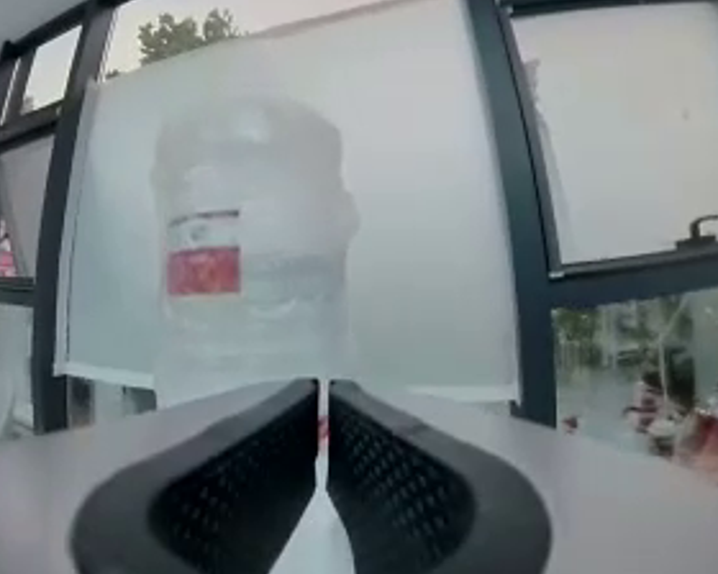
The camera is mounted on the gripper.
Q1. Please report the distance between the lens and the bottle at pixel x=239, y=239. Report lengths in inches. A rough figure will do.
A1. 17 inches

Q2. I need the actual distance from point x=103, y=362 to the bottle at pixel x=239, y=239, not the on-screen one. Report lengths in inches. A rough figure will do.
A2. 48 inches

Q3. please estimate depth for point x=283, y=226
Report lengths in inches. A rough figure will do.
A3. 17 inches

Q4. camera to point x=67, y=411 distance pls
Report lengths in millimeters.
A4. 1342 millimeters

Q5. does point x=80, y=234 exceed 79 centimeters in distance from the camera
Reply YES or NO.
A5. YES

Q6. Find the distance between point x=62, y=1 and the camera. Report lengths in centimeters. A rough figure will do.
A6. 134 centimeters

